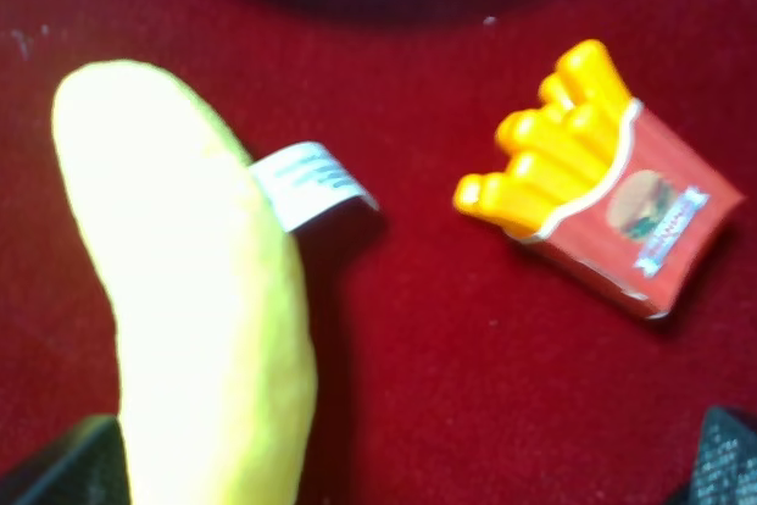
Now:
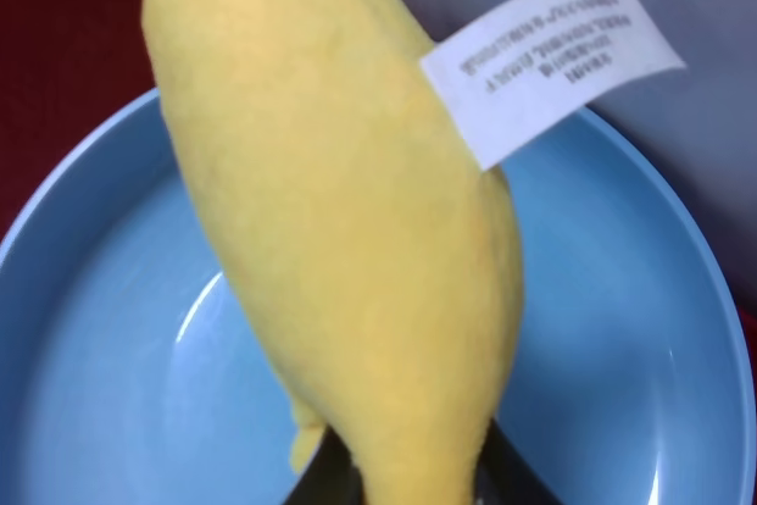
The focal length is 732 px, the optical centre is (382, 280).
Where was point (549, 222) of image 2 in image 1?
out of view
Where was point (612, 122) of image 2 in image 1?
out of view
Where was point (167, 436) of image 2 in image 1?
out of view
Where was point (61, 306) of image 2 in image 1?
out of view
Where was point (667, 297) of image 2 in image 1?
out of view
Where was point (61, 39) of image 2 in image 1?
out of view
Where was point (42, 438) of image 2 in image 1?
out of view
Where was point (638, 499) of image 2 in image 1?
out of view
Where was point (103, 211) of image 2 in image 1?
out of view
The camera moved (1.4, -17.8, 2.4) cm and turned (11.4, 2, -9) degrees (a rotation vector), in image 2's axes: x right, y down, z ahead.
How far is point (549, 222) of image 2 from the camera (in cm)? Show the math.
In image 1: out of view, so can't triangulate
Estimated depth ≈ 24.1 cm
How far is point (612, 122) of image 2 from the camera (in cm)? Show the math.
In image 1: out of view, so can't triangulate
Estimated depth ≈ 22.7 cm
